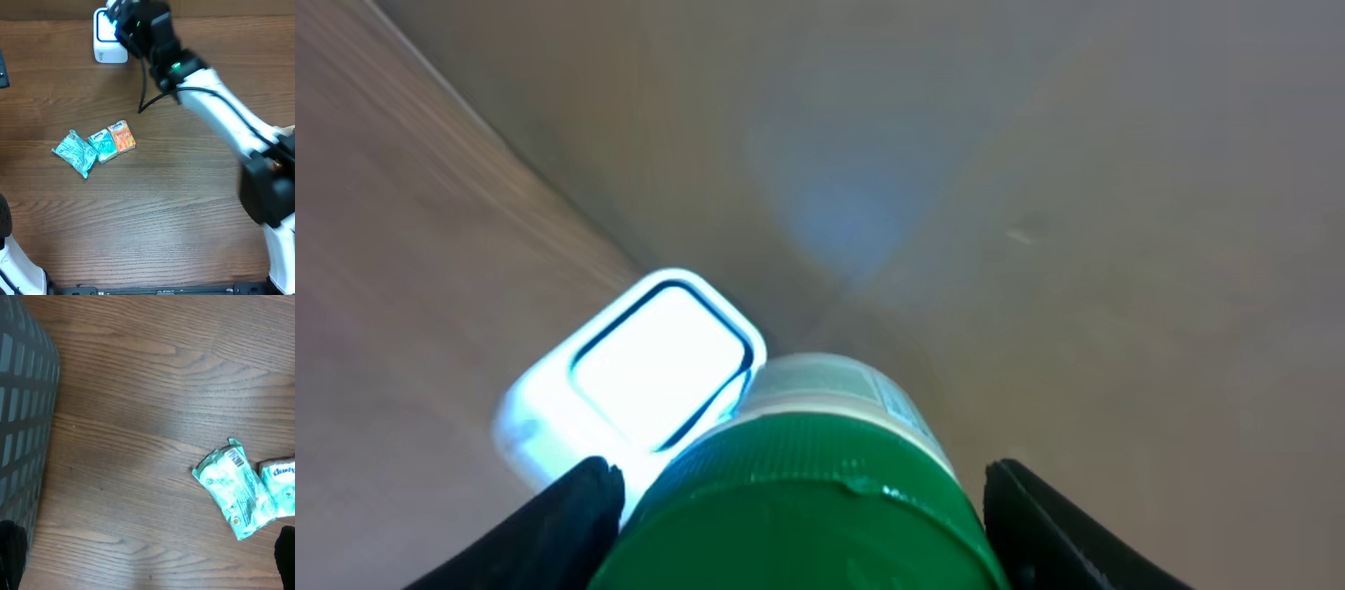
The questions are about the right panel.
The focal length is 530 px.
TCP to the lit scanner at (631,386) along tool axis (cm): 15.1
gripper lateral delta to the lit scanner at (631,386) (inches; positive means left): +3.7
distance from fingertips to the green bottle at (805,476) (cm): 2.8
